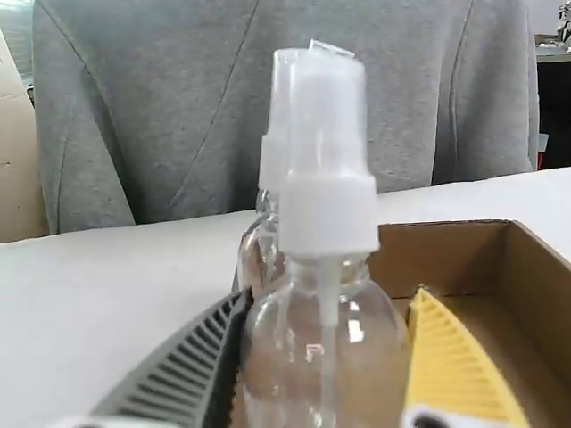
1. How much farther away does the spot at pixel [515, 37] sit than the spot at pixel [465, 261] in centimeters? Just the number.
16.5
2. Of the spot at pixel [468, 296] and the spot at pixel [558, 137], which one is farther from the camera?
spot at pixel [558, 137]
3. What depth does the camera see the spot at pixel [73, 46] at in centimeters? Just the number.
35.3
4. What's the camera depth reading for the spot at pixel [55, 279] in centimeters? Just the number.
33.0
